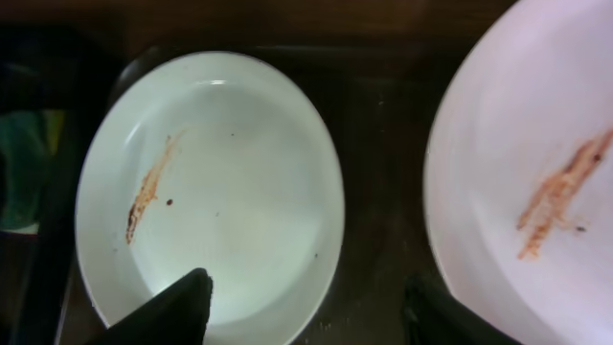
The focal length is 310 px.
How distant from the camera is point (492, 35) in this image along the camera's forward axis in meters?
0.125

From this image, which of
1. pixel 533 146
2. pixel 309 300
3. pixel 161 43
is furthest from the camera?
pixel 161 43

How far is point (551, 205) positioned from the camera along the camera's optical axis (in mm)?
134

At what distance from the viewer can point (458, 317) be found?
0.064m

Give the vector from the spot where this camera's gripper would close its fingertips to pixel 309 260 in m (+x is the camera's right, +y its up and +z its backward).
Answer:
(0.004, -0.015, -0.078)

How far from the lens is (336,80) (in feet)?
0.605

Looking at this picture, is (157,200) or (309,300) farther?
(157,200)

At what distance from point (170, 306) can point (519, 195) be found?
0.477 feet

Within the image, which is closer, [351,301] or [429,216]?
[429,216]

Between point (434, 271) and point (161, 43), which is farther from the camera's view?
point (161, 43)

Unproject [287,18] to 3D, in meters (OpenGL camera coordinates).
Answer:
(-0.010, 0.099, -0.201)

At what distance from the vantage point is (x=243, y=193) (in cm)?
19.5

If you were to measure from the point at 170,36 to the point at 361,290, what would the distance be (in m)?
0.222

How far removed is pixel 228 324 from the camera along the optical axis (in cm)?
18.7

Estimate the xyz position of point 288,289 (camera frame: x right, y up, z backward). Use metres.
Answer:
(-0.008, -0.067, -0.174)

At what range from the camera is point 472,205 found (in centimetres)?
14.2

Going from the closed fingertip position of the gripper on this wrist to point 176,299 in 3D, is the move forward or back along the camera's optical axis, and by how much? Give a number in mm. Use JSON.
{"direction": "back", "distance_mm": 22}

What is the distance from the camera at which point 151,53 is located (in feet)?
0.780

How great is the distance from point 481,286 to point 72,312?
0.265 meters

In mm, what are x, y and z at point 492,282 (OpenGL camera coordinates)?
(85, -50, -138)

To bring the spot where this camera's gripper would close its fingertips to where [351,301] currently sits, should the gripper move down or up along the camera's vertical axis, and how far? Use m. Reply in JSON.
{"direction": "down", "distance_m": 0.035}

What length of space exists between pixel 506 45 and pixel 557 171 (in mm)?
58

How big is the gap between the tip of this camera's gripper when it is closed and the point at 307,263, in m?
0.080

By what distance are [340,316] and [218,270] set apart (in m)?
0.080

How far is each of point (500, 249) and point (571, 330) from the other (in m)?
0.041

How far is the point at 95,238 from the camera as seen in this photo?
0.215m

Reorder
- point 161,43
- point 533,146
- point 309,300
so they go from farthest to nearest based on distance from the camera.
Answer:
point 161,43 → point 309,300 → point 533,146
